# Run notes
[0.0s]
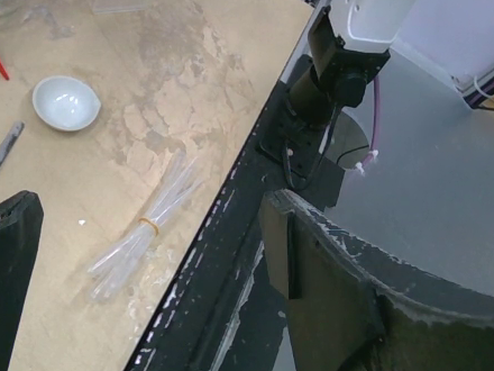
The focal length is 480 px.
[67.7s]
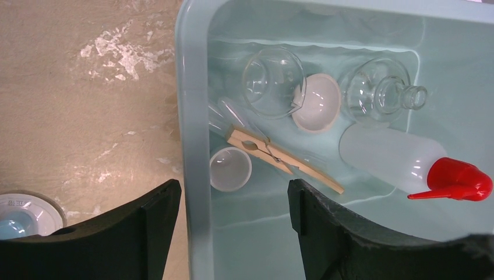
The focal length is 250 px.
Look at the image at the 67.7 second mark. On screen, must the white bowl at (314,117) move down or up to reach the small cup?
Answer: down
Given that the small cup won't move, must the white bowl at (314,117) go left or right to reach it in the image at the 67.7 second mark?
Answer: left
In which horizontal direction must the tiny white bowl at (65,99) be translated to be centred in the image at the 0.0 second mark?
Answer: right
